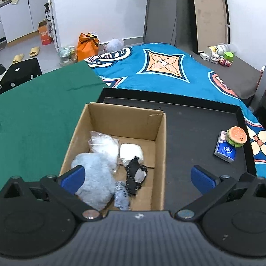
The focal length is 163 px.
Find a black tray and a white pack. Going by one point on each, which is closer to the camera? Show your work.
Black tray: at (196, 126), depth ≈ 41.8 cm
White pack: at (131, 153), depth ≈ 31.6 cm
Compare the depths: 31.6 < 41.8
Answer: white pack
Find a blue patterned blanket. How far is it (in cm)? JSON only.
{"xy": [162, 69], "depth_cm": 57.6}
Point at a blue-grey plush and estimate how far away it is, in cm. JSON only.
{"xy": [94, 178], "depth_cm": 23.1}
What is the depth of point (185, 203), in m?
0.30
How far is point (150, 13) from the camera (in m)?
1.41
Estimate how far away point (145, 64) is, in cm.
59.1
